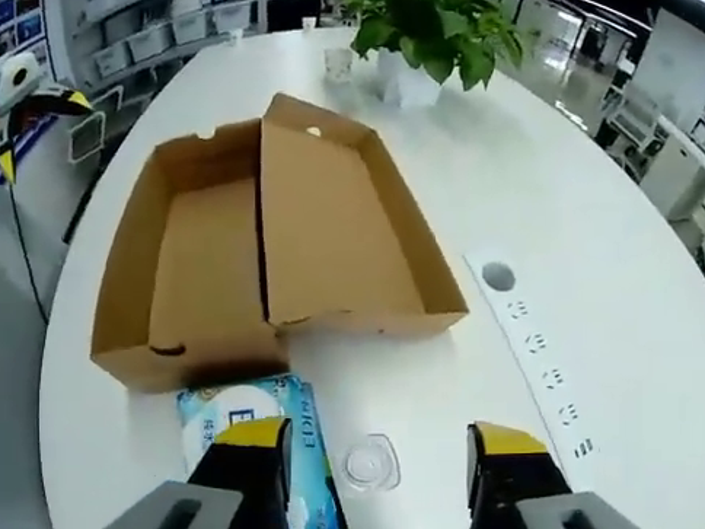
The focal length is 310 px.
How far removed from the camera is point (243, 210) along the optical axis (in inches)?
14.54

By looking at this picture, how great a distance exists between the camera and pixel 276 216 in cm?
24.6

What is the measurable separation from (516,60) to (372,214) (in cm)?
43.5

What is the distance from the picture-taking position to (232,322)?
0.908 feet

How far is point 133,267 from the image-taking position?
9.99 inches

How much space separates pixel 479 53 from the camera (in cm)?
38.9

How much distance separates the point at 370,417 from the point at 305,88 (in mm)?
686

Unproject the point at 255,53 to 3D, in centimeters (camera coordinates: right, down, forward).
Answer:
(-37.7, -78.5, 90.9)

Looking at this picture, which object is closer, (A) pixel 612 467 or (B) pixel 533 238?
(A) pixel 612 467

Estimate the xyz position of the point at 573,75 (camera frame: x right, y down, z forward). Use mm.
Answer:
(3611, -3322, 3478)

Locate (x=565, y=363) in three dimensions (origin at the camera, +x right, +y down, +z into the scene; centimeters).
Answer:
(22.2, 10.3, 25.4)

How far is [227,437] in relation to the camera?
8.0 cm

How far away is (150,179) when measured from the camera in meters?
0.312

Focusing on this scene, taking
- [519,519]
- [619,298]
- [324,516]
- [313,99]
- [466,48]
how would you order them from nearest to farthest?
[519,519]
[324,516]
[619,298]
[466,48]
[313,99]

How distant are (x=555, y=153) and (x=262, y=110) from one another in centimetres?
62.3

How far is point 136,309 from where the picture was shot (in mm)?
246

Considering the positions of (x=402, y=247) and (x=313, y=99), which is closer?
(x=402, y=247)

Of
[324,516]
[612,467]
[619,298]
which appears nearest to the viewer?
[324,516]

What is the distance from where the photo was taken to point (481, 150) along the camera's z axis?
488 mm

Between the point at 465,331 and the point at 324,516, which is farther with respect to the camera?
the point at 465,331

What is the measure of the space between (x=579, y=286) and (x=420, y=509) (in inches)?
12.62

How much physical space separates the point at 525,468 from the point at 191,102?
86.4 cm

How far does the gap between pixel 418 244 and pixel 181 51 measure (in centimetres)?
231.2
